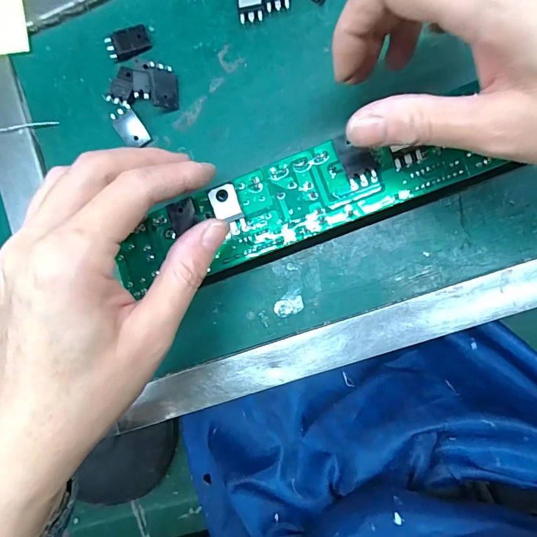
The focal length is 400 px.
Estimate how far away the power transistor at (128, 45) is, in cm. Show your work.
Opposite edges: (106, 50), (149, 36)
Real size ≈ 2.8 cm
Size in the image = √((149 - 106)² + (50 - 36)²) = 45 px
Distance = focal length × real size / size in the image = 400 × 2.8 / 45 = 24.9 cm
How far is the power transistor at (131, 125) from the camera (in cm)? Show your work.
Opposite edges: (116, 109), (143, 147)
Real size ≈ 2.9 cm
Size in the image = √((143 - 116)² + (147 - 109)²) = 47 px
Distance = focal length × real size / size in the image = 400 × 2.9 / 47 = 24.7 cm
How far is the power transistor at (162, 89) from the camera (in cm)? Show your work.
Opposite edges: (163, 68), (166, 110)
Real size ≈ 2.6 cm
Size in the image = √((166 - 163)² + (110 - 68)²) = 42 px
Distance = focal length × real size / size in the image = 400 × 2.6 / 42 = 24.8 cm
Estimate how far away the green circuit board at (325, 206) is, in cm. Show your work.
Opposite edges: (135, 298), (505, 160)
Real size ≈ 20.7 cm
Size in the image = √((505 - 135)² + (298 - 160)²) = 395 px
Distance = focal length × real size / size in the image = 400 × 20.7 / 395 = 21.0 cm
